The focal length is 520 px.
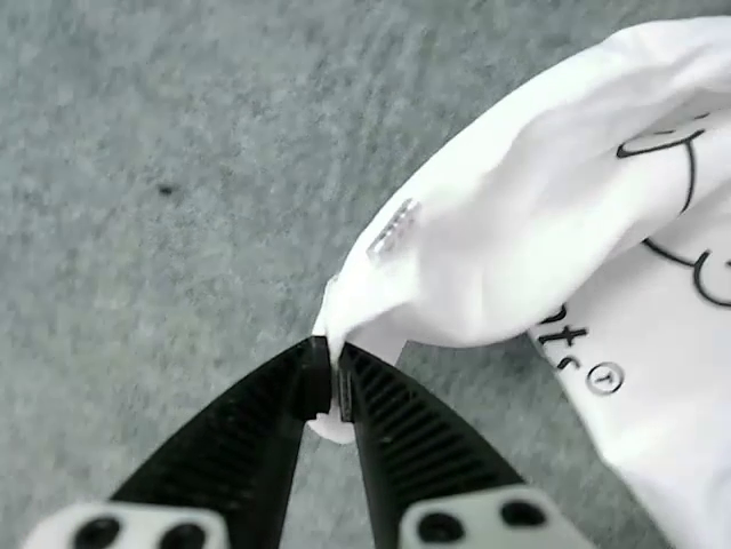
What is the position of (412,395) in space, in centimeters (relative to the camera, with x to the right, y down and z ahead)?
(1.2, 2.6, 10.6)

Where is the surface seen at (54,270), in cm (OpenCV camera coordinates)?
(-12.1, 0.1, 21.2)

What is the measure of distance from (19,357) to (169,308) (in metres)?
0.07

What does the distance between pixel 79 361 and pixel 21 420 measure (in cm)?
3.9

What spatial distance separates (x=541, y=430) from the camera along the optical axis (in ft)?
0.63

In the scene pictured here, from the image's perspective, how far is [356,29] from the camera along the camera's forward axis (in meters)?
0.19

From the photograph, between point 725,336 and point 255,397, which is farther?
point 725,336

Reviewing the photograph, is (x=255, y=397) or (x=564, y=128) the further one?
(x=564, y=128)

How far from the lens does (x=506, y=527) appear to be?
0.236 feet

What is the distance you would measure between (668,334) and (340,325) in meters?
0.11

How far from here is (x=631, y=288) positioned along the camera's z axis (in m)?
0.17

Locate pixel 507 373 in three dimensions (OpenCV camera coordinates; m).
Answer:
(0.057, 0.039, 0.192)

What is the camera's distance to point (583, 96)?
0.14m

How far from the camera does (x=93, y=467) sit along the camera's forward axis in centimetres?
21.8

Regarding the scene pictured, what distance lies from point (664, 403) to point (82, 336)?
0.712ft

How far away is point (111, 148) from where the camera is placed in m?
0.20

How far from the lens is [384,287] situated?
143mm

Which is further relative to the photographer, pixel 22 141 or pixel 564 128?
pixel 22 141

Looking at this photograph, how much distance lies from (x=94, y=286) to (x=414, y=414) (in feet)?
0.53

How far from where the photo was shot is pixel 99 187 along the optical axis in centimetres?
20.6

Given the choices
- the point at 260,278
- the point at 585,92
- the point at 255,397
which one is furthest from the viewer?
the point at 260,278

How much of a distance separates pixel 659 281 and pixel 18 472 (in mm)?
262

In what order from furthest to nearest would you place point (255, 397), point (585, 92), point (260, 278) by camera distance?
point (260, 278)
point (585, 92)
point (255, 397)
